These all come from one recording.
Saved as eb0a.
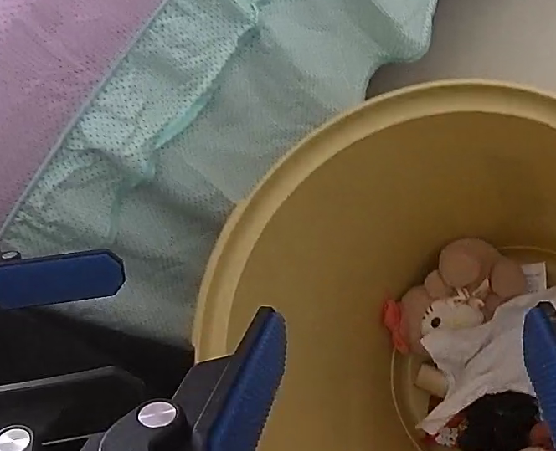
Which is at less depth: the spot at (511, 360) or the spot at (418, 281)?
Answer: the spot at (511, 360)
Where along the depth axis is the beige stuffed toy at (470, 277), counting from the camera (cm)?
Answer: 42.1 cm
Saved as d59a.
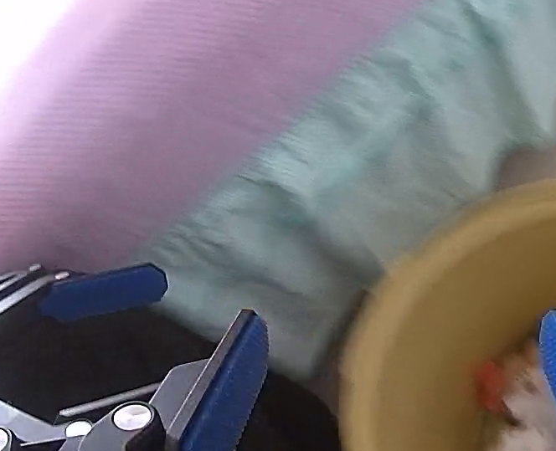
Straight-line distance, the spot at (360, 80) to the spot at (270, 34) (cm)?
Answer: 9.2 cm
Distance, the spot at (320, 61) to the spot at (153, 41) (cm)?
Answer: 12.3 cm
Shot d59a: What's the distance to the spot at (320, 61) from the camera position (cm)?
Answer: 35.6 cm
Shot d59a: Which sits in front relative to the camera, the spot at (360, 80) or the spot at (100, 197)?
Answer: the spot at (100, 197)
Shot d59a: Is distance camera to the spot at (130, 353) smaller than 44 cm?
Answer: yep
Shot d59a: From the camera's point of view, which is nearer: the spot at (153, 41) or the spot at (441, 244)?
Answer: the spot at (153, 41)
